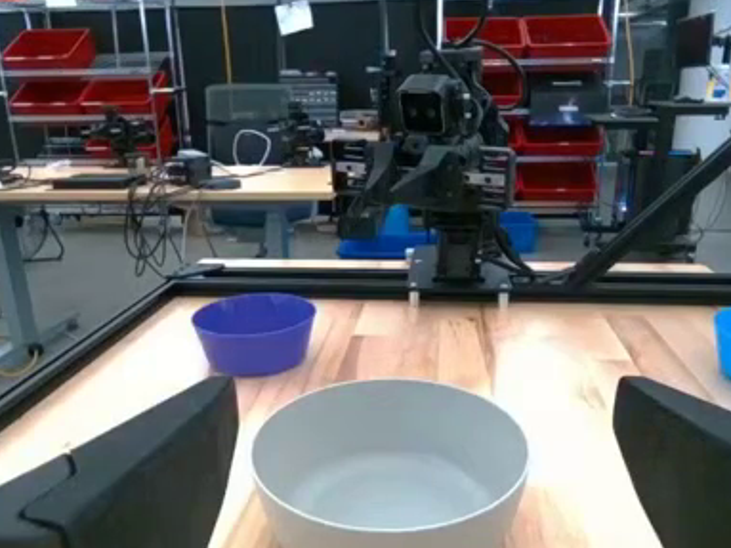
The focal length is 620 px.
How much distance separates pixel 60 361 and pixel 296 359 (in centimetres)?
22.1

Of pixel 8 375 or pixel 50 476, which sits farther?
pixel 8 375

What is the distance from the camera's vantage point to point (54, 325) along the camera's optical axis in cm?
300.2

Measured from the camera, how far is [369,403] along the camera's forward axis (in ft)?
1.367

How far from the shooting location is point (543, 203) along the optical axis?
3.832m

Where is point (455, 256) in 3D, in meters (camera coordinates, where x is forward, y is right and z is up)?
(0.753, 0.109, 0.020)

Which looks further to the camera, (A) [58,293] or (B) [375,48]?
(B) [375,48]

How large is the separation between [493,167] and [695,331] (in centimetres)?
29.5

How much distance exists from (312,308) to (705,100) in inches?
144.28

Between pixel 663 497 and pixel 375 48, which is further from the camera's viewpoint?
pixel 375 48

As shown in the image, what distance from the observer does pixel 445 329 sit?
67.3 centimetres

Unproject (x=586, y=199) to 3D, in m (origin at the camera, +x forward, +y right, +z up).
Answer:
(3.811, 1.367, 0.457)

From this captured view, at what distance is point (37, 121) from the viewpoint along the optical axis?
4.385 metres

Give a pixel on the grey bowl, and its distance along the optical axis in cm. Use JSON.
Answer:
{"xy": [390, 478], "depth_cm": 40.1}

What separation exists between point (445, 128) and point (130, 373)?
0.376 metres

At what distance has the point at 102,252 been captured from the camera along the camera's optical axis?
14.032ft

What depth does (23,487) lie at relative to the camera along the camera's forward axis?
0.216ft

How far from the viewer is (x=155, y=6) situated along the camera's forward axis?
4.248 meters
